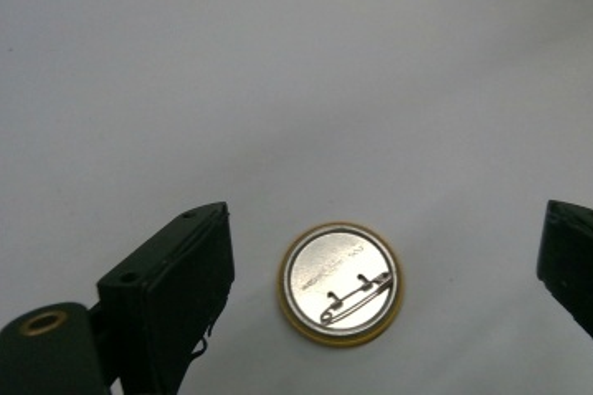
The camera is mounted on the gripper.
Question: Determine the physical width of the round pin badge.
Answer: 45 millimetres.

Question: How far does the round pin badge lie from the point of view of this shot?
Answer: 132 millimetres.

